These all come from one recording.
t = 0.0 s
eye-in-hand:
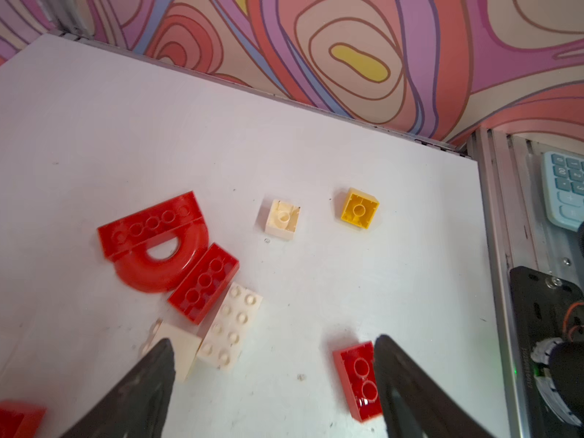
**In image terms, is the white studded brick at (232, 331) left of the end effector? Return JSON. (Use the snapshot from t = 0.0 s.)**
{"estimate": true}

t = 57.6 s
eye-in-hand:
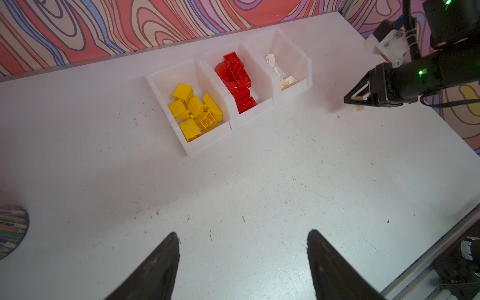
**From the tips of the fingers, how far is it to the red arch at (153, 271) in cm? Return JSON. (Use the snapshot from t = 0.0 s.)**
{"estimate_cm": 18.0}

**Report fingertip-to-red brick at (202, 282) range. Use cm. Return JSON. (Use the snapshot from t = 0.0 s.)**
{"estimate_cm": 15.1}

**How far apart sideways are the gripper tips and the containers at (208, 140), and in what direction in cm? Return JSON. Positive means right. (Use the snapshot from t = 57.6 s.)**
{"right_cm": -6.5}

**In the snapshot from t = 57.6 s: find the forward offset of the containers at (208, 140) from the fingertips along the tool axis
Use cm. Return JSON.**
{"estimate_cm": 25.6}

